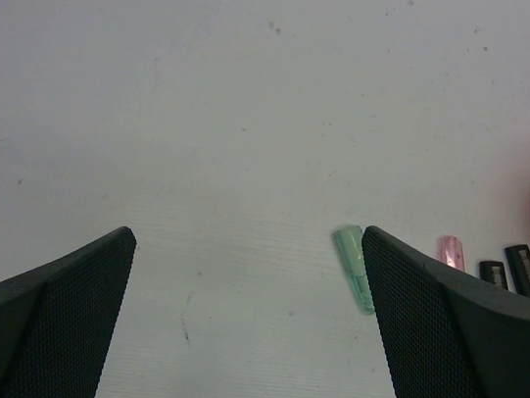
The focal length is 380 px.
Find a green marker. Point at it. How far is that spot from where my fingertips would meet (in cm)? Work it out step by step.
Where the fingertips would meet: pixel (243, 254), depth: about 14.8 cm
Green marker: pixel (354, 265), depth: about 36.5 cm
Ahead = object depth - fingertip depth = 36.5 - 14.8 = 21.7 cm
Right of the fingertips: about 9.3 cm
Down from the fingertips: about 4.6 cm
Total distance = sqrt(ahead^2 + right^2 + down^2) = sqrt(21.7^2 + 9.3^2 + 4.6^2) = 24.1 cm
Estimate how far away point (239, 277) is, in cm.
36.1
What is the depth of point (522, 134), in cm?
44.2
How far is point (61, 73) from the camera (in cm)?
39.7
